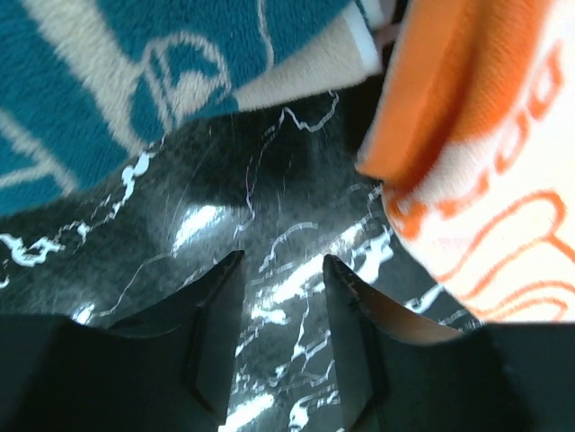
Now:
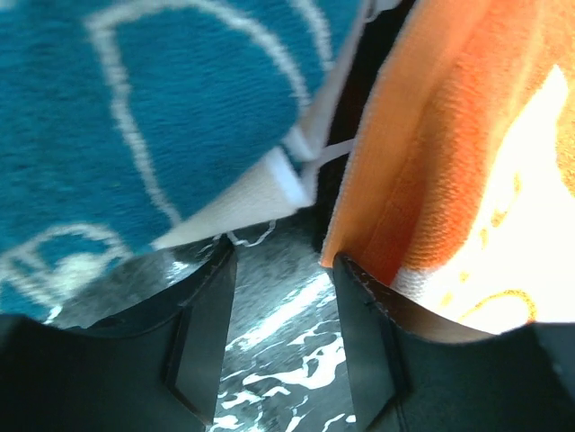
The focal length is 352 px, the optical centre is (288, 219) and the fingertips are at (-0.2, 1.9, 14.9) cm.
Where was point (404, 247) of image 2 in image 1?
[452, 119]
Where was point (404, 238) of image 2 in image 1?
[453, 108]
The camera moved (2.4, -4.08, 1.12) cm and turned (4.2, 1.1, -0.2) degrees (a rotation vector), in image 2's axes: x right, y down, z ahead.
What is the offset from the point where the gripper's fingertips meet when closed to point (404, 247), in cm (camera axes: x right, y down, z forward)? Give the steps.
Same point in image 1: (452, 119)
Lens distortion: small
With the camera's turn undone = (452, 119) rotated by (-4.2, -1.1, 0.2) degrees = (441, 148)
Parallax in y = 148 - 247 = -99 px
Pixels from centre = 148 - 219 = -71 px
Depth = (focal length × move down - pixels from centre × move ahead) / parallax = (352 × (-4.08) - (-71) × 1.12) / (-99) = (-1436.16 - (-79.52)) / (-99) = -1356.64 / (-99) = 13.7 cm
Right of the camera = (x - centre x) × depth / focal length = (404 - 288) × 13.7 / 352 = 4.5 cm
Down from the camera = (y - centre y) × depth / focal length = (247 - 219) × 13.7 / 352 = 1.1 cm
Offset = (right, down, depth) - fingertips = (4.5, 1.1, 13.7) - (-0.2, 1.9, 14.9) = (4.7, -0.8, -1.2) cm
Between the fingers? maybe
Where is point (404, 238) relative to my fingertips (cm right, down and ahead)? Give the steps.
Same point in image 1: (453, 108)
Lens distortion: small
With the camera's turn undone = (453, 108) rotated by (-4.2, -1.1, 0.2) degrees = (442, 137)
Parallax in y = 137 - 238 = -101 px
Pixels from centre = 137 - 219 = -82 px
Depth = (focal length × move down - pixels from centre × move ahead) / parallax = (352 × (-4.08) - (-82) × 1.12) / (-101) = (-1436.16 - (-91.84)) / (-101) = -1344.32 / (-101) = 13.3 cm
Right of the camera = (x - centre x) × depth / focal length = (404 - 288) × 13.3 / 352 = 4.4 cm
Down from the camera = (y - centre y) × depth / focal length = (238 - 219) × 13.3 / 352 = 0.7 cm
Offset = (right, down, depth) - fingertips = (4.4, 0.7, 13.3) - (-0.2, 1.9, 14.9) = (4.6, -1.2, -1.6) cm
Between the fingers? no
